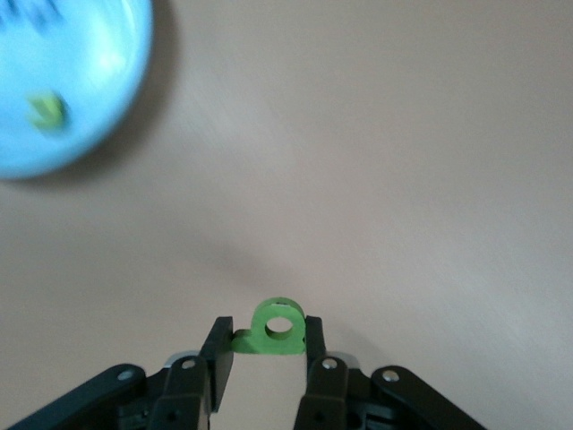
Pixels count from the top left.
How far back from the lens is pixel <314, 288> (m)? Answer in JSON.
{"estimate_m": 0.235}
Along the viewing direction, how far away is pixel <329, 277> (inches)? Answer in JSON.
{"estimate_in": 9.2}
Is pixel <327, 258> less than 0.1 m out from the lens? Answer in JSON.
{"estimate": false}
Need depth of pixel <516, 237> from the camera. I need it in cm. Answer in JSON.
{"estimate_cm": 22.5}
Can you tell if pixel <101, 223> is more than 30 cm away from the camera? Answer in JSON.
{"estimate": false}
